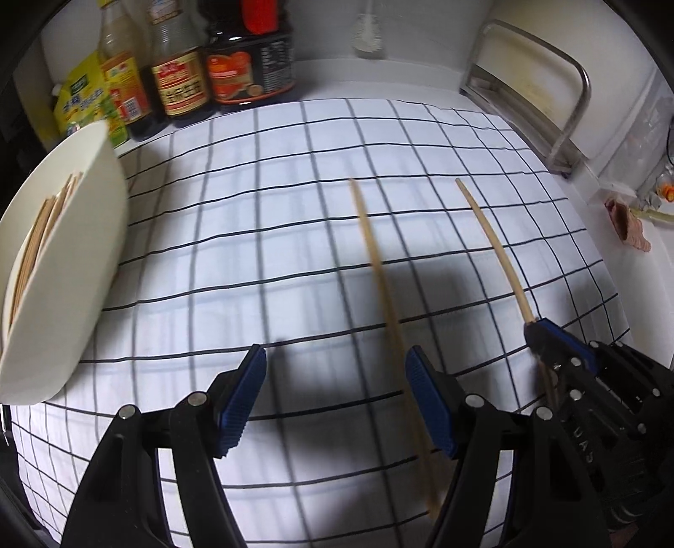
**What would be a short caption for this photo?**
Robot grippers over a checked tabletop

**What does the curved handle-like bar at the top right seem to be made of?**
It seems to be made of shiny metal.

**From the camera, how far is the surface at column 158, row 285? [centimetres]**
From the lens, the surface at column 158, row 285 is about 14.5 cm away.

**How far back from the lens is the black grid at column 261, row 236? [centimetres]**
The black grid at column 261, row 236 lies at roughly 16.4 cm from the camera.

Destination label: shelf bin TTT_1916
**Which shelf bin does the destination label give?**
The label gives shelf bin TTT_1916.

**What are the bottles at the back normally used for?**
Holding sauces or seasonings

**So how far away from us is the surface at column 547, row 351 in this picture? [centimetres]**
The depth at the surface at column 547, row 351 is 11.1 cm.

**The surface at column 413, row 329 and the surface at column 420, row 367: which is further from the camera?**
Of the surface at column 413, row 329 and the surface at column 420, row 367, the more remote from the camera is the surface at column 413, row 329.

